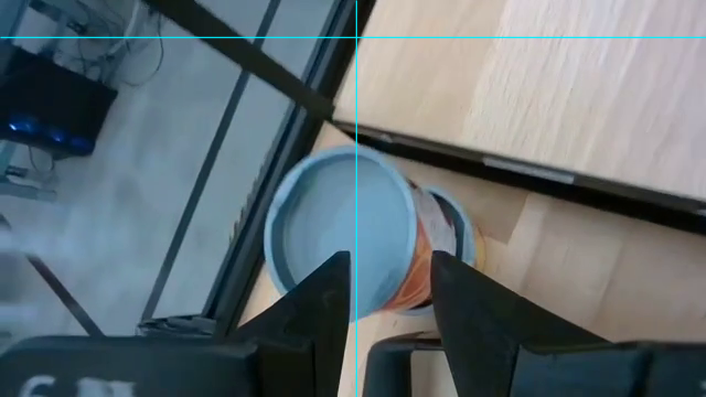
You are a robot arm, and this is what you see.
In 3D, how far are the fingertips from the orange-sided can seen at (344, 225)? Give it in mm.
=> Roughly 25 mm.
